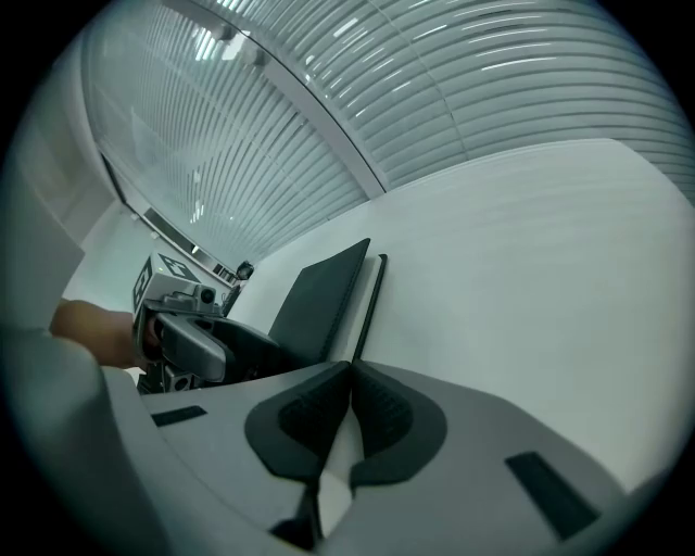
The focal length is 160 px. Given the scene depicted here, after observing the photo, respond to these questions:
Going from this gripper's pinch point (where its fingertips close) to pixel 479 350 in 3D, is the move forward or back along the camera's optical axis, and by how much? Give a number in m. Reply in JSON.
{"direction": "back", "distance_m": 0.023}

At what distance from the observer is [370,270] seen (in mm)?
187

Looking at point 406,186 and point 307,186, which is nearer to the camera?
point 406,186

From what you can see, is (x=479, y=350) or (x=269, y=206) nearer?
(x=479, y=350)

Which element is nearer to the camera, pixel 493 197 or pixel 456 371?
pixel 456 371

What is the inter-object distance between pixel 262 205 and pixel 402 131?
42.3 centimetres

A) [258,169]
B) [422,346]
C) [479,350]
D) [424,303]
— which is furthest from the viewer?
[258,169]

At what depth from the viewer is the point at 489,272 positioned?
10.6 centimetres

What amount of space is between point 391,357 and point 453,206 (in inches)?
6.90

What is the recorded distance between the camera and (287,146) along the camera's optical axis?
28.1cm

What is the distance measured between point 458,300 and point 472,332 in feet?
0.092

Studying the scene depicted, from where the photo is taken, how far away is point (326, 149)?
0.895ft

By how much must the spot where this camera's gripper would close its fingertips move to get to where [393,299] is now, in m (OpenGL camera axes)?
(0.050, 0.031, -0.045)

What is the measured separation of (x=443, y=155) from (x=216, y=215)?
2.537 feet

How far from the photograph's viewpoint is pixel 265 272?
19.66 inches

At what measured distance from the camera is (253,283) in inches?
20.68

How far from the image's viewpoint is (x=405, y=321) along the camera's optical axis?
131mm

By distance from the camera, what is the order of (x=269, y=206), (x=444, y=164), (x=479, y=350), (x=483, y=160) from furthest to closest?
(x=269, y=206) > (x=444, y=164) > (x=483, y=160) > (x=479, y=350)

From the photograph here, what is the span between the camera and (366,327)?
0.148m

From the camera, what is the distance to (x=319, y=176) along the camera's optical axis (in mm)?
327

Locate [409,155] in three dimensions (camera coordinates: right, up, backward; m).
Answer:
(0.106, 0.208, -0.236)

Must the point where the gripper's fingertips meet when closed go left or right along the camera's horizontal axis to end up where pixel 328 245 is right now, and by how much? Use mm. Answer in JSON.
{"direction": "left", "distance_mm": 30}

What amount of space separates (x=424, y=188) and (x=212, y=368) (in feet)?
1.046

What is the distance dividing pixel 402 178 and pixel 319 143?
6.85 inches

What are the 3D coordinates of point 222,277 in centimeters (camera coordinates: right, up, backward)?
(-172.9, -1.7, -191.9)

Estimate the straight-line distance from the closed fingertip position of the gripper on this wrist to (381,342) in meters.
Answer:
0.044

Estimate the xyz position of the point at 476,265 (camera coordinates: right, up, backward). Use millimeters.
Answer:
(105, 9, -115)
